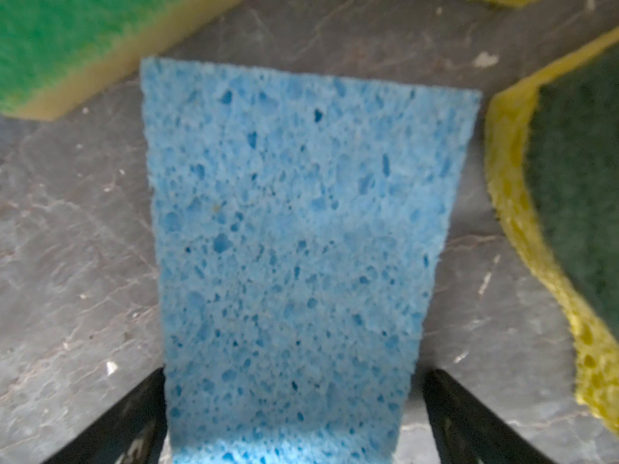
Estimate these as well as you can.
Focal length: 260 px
Q1. To give the thick yellow foam sponge at pixel 601,382 more sideways clearance from the light blue sponge at pixel 305,173, which way should the thick yellow foam sponge at pixel 601,382 be slid in the image, right or left?
A1. Right

Q2. If the picture were rotated 90 degrees to the right, would the light blue sponge at pixel 305,173 sit below or above the thick yellow foam sponge at pixel 601,382?
A2. Above

